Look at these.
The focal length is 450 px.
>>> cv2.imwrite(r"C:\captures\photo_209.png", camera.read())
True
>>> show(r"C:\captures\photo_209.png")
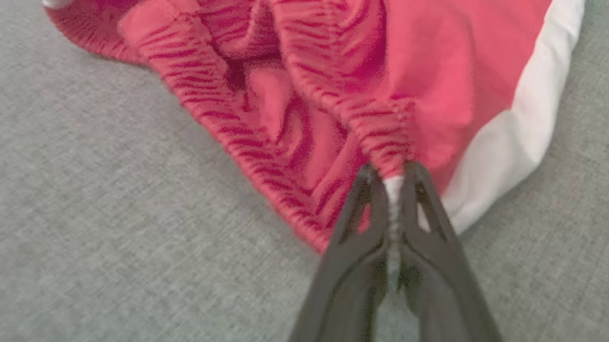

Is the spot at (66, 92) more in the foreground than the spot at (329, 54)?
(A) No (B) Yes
(A)
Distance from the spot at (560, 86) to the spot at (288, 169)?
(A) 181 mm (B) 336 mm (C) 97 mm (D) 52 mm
(C)
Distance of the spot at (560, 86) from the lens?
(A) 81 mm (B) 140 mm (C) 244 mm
(B)
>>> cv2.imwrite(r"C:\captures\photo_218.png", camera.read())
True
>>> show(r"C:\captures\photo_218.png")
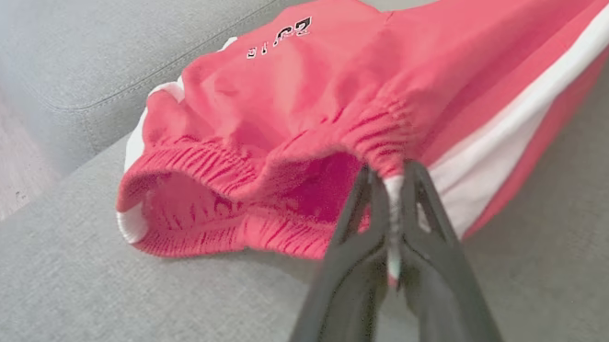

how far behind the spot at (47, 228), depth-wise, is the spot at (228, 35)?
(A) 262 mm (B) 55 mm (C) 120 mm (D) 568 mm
(A)
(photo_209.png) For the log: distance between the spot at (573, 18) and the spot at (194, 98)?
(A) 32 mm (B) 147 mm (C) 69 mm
(B)
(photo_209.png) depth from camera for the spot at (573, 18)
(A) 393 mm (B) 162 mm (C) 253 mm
(B)
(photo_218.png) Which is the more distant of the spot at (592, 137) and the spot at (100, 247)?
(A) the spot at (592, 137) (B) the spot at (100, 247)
(B)
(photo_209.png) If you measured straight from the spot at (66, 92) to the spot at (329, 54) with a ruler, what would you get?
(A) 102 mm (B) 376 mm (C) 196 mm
(A)
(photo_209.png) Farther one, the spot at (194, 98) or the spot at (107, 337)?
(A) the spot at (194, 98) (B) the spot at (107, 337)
(A)
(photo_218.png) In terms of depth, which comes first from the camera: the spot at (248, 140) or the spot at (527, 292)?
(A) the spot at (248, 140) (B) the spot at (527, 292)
(B)
